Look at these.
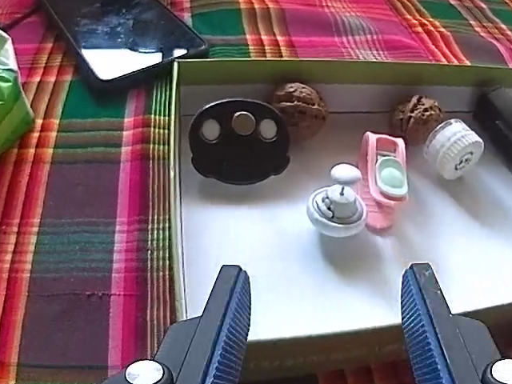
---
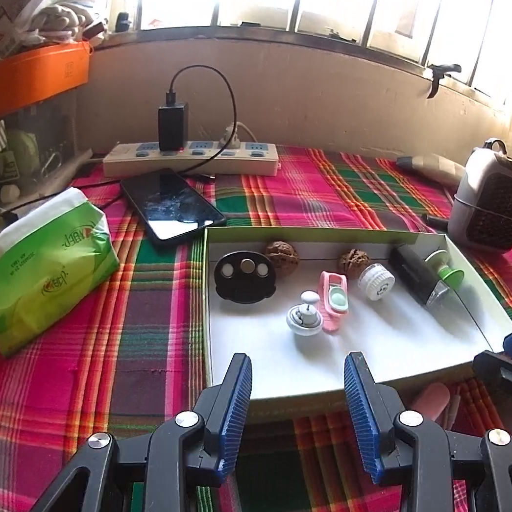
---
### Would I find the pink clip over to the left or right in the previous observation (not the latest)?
right

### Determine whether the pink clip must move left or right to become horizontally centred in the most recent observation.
left

